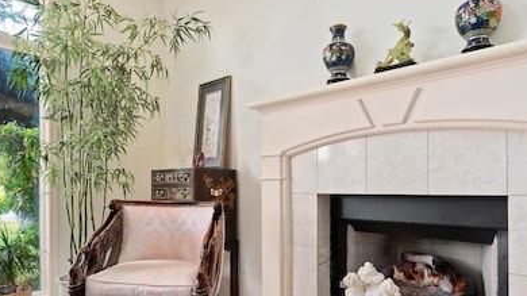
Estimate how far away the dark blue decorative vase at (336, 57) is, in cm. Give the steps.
Endpoints: (338, 23), (338, 82)
Real size ~ 33.4 cm
Size in the image = 82 - 23 = 59 px
Focal length ~ 370 px
Distance from the camera = focal length * real size / size in the image = 370 * 33.4 / 59 = 209.5 cm
